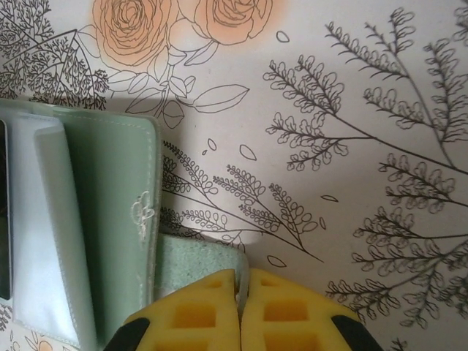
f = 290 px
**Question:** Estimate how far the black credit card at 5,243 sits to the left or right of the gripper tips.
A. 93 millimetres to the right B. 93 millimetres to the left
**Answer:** B.

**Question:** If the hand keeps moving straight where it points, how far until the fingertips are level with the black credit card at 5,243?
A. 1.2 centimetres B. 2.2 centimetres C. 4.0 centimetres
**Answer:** B.

